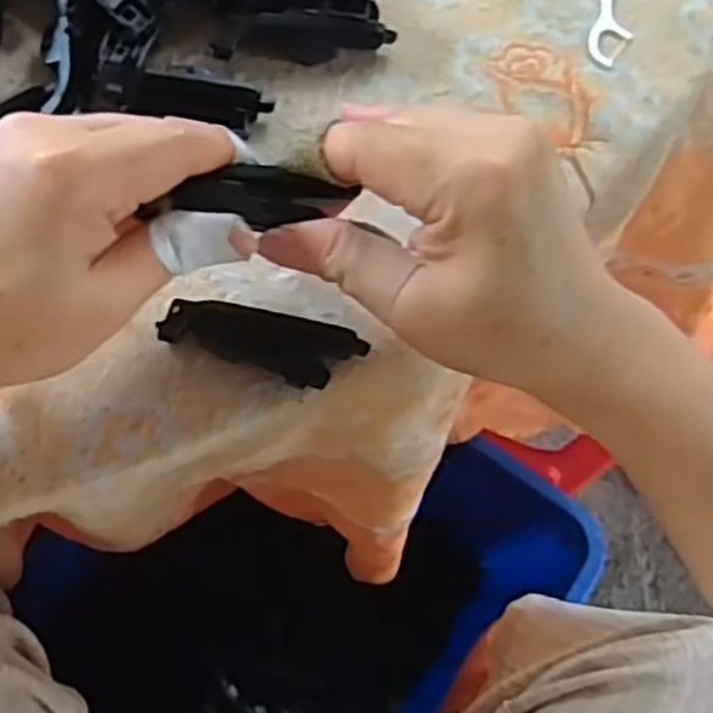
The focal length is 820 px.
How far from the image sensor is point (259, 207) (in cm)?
25.6

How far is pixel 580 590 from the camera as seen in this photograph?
788 mm

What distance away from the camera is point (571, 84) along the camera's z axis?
366 millimetres

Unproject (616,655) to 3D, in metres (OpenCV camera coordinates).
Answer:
(0.117, 0.139, 0.408)

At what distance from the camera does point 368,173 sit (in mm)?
244

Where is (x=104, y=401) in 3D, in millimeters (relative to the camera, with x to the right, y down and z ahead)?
(-93, 16, 289)

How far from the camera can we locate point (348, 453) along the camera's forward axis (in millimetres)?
430

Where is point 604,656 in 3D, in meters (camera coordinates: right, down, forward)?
(0.113, 0.142, 0.413)

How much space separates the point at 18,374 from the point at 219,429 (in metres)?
0.087

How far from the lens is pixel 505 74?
0.365 m

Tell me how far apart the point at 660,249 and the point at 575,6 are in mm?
278

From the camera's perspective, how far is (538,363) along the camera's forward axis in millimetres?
253

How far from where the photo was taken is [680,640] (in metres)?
0.388

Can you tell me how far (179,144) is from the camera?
0.230m

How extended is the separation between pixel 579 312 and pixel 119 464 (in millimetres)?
159
